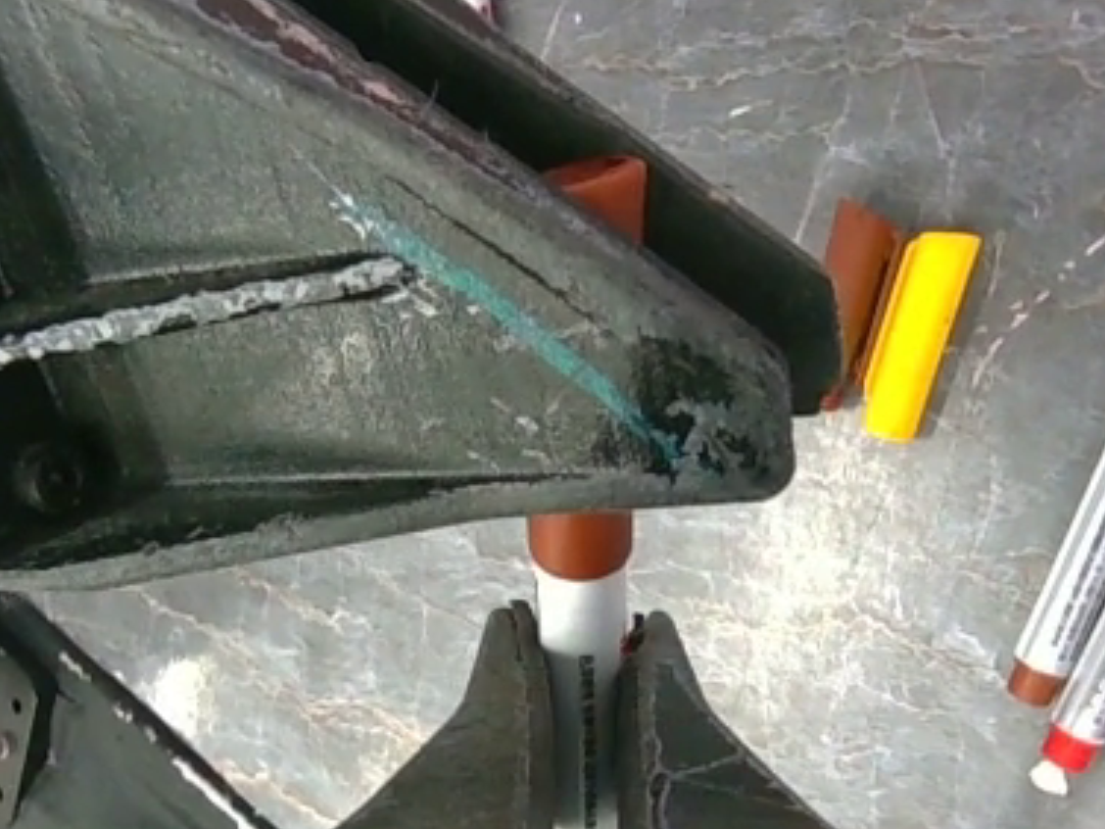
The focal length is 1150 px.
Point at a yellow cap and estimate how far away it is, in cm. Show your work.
Pixel: (938, 263)
Edge pixels: (876, 436), (945, 233)
Size in pixels = sqrt((945 - 876)^2 + (436 - 233)^2) = 214 px
Actual size: about 4.1 cm
Distance from the camera = focal length * actual size / size in pixels = 1150 * 4.1 / 214 = 22.0 cm
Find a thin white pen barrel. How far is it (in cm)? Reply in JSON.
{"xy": [580, 615], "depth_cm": 11.7}
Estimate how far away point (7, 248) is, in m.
0.107
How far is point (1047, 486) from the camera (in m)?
0.221
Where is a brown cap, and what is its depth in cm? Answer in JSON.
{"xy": [859, 251], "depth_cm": 22.7}
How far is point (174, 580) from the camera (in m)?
0.374
